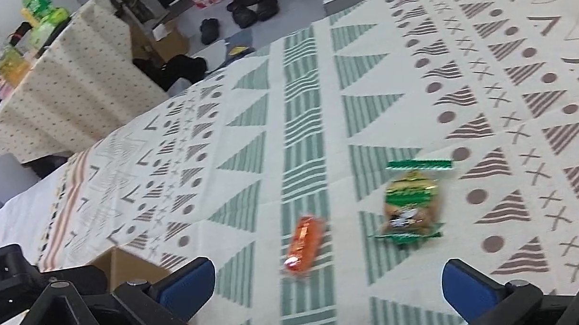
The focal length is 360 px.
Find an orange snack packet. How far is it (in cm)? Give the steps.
Pixel: (303, 245)
Opposite edges: (293, 274), (316, 217)
Size in the image = sqrt((316 - 293)**2 + (274 - 217)**2) = 61 px
Physical size ~ 5.6 cm
Distance = focal length * physical size / size in the image = 360 * 5.6 / 61 = 33.0 cm
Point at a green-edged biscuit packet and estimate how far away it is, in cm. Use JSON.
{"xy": [413, 202], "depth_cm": 28.0}
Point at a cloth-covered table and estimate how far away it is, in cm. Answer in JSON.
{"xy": [70, 90], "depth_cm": 74.9}
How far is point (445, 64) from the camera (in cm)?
37.7
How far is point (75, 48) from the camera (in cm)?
72.6
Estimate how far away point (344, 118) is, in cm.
39.9
